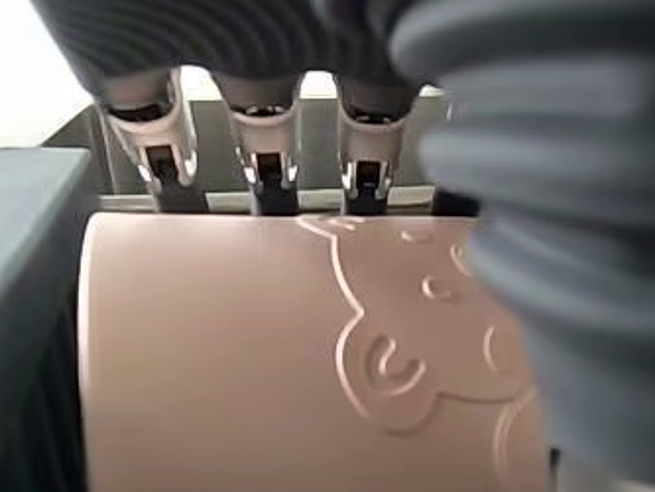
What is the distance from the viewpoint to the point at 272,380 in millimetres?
93

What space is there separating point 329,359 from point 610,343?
4.9 cm

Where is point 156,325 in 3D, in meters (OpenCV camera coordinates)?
(-0.027, 0.013, 0.096)

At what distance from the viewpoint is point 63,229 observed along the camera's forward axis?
135 millimetres

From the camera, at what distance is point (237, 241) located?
109mm

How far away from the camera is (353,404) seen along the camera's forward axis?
92mm

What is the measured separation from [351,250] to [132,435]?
47mm

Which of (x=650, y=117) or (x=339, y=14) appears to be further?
(x=339, y=14)

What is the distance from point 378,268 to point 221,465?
4.2 centimetres

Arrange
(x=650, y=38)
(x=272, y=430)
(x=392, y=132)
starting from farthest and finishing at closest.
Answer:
(x=392, y=132) > (x=272, y=430) > (x=650, y=38)

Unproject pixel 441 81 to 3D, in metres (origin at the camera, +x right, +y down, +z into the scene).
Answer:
(0.011, -0.016, 0.065)

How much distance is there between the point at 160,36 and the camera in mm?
91

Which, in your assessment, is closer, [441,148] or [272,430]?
[441,148]

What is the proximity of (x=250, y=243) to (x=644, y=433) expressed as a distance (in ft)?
0.233

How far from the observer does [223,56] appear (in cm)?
9.4

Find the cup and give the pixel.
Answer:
[319,422]

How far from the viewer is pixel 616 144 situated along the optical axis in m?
0.050

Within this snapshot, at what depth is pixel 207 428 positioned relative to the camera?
89mm
